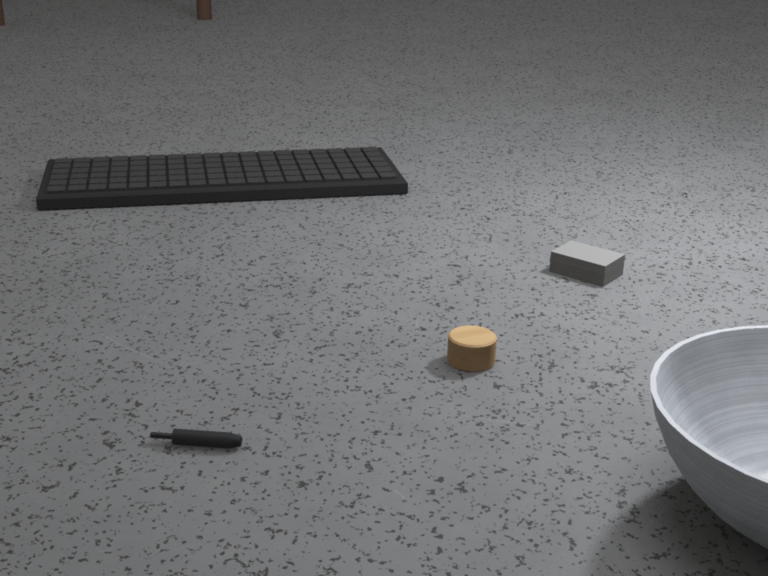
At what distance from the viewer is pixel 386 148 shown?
4.001 feet

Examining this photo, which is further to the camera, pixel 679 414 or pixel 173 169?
pixel 173 169

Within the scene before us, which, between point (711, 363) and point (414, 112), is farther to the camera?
point (414, 112)

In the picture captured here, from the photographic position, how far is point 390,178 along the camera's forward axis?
3.483ft

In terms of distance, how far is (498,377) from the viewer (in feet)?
2.318

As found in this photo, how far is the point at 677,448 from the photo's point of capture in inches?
20.48

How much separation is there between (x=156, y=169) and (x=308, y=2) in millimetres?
1308

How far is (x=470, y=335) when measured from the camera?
2.355ft

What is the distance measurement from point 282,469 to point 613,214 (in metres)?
0.533

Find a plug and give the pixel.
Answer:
[201, 438]

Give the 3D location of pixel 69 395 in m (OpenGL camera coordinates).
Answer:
(-0.201, -0.069, -0.672)

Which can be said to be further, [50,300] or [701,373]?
[50,300]

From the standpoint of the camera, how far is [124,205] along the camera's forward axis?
100.8 centimetres

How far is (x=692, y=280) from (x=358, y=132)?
0.534 meters

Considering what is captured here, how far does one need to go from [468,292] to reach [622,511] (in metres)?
0.300

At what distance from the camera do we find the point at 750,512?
49.1 centimetres

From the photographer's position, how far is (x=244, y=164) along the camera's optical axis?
1090mm

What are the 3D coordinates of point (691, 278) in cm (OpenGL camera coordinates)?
(25.5, 0.8, -87.4)

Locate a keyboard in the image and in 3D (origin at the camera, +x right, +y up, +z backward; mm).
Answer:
(217, 178), at (-165, 109, -1046)
